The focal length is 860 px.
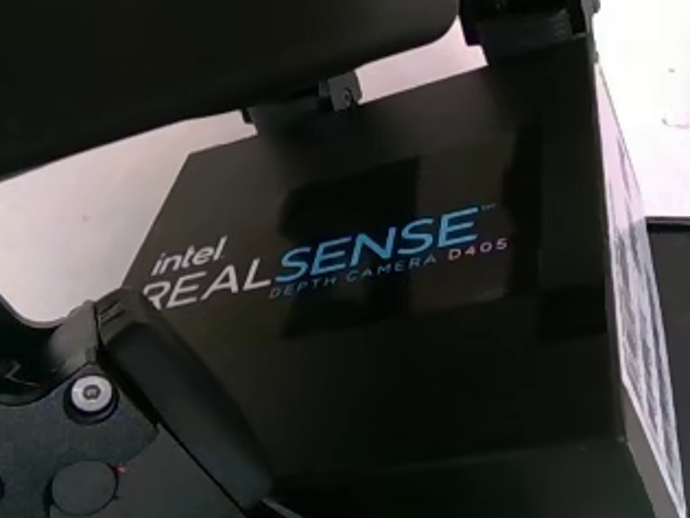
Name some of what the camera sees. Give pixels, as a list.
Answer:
- black box lid [402,348]

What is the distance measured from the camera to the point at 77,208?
0.768ft

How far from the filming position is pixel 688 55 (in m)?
0.226

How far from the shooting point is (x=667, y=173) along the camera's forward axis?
0.215m

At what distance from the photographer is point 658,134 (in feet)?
0.720

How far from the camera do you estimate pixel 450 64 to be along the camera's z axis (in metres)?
0.233

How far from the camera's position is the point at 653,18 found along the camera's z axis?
230 mm
